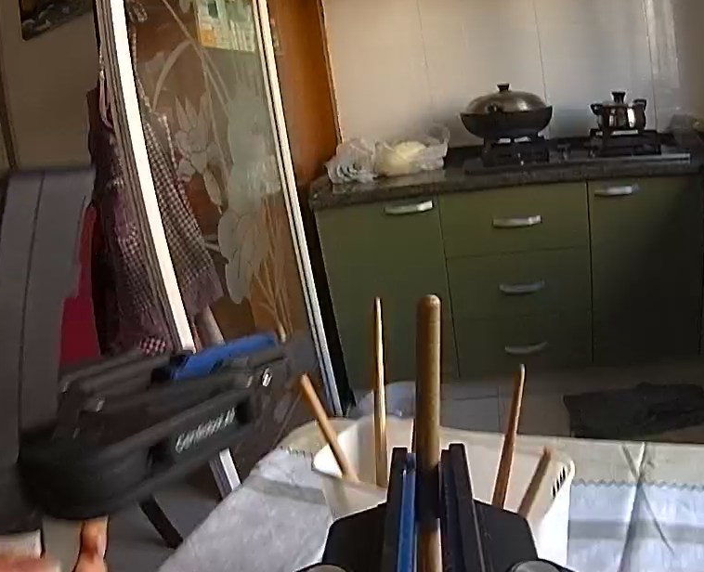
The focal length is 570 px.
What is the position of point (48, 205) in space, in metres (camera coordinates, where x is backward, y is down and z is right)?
(-0.149, -0.024, -0.088)

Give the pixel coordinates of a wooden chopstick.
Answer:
[430,536]

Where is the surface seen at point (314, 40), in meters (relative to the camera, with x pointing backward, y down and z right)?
(-2.080, -0.953, -0.163)

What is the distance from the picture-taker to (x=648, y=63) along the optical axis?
1.94m

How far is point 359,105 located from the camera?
224.8 cm

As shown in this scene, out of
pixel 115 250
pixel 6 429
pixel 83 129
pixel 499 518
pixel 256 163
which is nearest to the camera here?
pixel 499 518

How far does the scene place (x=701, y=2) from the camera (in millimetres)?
1804

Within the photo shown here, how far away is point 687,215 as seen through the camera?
5.246 ft

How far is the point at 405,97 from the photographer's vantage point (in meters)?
2.20

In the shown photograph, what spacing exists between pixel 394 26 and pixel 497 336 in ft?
4.20

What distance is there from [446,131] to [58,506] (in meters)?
2.08

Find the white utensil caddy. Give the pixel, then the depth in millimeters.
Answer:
(549,508), 248 millimeters

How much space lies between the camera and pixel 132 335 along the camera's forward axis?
1390mm

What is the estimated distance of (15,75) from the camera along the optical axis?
8.362 feet

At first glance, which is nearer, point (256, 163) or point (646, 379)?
point (256, 163)

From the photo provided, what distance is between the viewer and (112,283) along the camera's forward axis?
1462 millimetres

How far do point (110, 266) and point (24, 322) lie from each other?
1.35 m

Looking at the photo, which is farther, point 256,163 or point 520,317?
point 520,317

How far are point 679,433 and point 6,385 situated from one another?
5.907 feet
